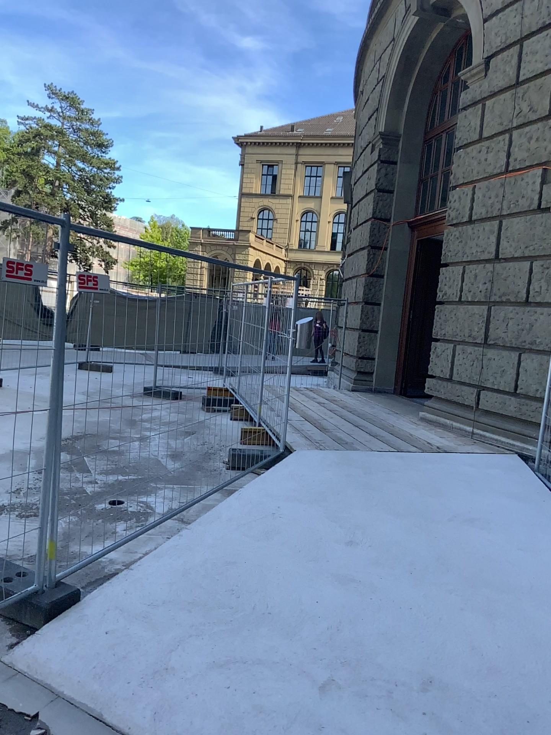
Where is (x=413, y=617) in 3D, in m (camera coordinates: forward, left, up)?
(3.09, -0.70, -1.30)

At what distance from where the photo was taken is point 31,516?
13.8 feet

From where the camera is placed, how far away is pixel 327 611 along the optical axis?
310cm

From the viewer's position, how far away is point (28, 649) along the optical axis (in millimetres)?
2637

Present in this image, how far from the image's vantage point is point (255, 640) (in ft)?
9.27

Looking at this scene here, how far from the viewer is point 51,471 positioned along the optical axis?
3012 millimetres

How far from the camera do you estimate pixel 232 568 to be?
347 cm

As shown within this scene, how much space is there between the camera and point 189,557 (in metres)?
3.58

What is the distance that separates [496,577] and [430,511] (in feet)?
3.28

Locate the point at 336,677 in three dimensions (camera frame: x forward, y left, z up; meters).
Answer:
(2.60, -0.26, -1.36)

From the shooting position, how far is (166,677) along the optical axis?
2539mm

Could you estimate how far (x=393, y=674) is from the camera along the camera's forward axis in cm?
264

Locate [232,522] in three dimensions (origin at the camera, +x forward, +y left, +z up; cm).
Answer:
(414, 28, -111)

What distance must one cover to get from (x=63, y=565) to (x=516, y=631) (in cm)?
247
